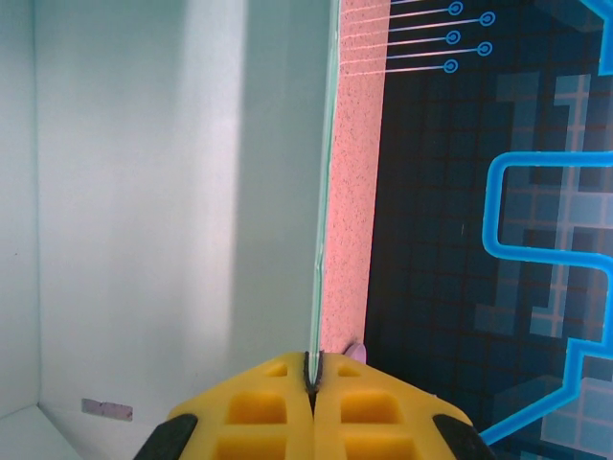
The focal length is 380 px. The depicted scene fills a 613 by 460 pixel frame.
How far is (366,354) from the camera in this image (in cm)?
54.2

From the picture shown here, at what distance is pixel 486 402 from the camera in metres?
0.48

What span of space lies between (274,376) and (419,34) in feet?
1.77

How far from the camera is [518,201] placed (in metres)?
0.46

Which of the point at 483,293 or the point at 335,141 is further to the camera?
the point at 483,293

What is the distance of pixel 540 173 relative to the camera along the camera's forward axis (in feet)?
1.47

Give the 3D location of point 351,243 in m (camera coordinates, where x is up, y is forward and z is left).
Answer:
(-0.012, 0.447, -0.052)

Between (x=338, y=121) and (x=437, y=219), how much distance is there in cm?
21.1

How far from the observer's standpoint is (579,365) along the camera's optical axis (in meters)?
0.44

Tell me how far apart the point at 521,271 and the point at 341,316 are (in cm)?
23.2

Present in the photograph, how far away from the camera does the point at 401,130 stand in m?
0.51

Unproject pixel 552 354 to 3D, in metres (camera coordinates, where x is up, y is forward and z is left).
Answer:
(-0.146, 0.450, -0.296)

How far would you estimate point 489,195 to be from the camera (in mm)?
472

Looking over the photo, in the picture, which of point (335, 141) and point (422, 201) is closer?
point (335, 141)

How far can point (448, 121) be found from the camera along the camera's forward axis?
489 mm

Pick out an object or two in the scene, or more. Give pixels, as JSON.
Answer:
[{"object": "upright box wall", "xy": [173, 192]}]

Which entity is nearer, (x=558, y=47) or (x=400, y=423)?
(x=400, y=423)

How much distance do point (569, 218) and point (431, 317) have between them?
20.5cm
